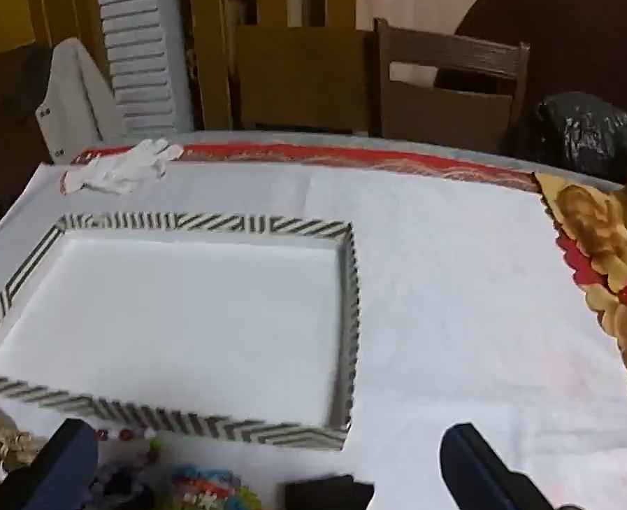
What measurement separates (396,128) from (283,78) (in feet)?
1.05

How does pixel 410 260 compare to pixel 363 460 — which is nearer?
pixel 363 460

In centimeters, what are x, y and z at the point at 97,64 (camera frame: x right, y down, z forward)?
(-60.8, -58.1, 105.3)

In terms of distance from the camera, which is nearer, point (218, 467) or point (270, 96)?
point (218, 467)

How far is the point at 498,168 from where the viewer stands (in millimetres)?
487

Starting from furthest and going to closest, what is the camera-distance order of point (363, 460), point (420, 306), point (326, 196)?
1. point (326, 196)
2. point (420, 306)
3. point (363, 460)

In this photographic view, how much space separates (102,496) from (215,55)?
3.653 ft

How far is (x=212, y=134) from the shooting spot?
0.60m

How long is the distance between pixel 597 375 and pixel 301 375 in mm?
238

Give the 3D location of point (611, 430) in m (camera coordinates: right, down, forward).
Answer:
(0.226, 0.119, 0.242)

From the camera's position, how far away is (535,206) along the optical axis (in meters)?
0.43

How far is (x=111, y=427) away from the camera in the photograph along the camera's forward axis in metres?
0.27

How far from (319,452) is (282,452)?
25 millimetres

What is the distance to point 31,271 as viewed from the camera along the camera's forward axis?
0.38m

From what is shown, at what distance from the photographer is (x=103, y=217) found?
0.44m

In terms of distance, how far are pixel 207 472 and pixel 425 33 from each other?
951 mm

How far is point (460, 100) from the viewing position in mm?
887

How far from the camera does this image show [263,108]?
110.2cm

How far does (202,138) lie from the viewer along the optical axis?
23.28 inches

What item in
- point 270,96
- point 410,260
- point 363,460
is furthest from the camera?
point 270,96

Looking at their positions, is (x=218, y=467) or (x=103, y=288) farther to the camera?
(x=103, y=288)

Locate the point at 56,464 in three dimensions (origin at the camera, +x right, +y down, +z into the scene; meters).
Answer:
(-0.055, 0.044, 0.072)

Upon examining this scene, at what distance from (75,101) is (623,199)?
1173 mm
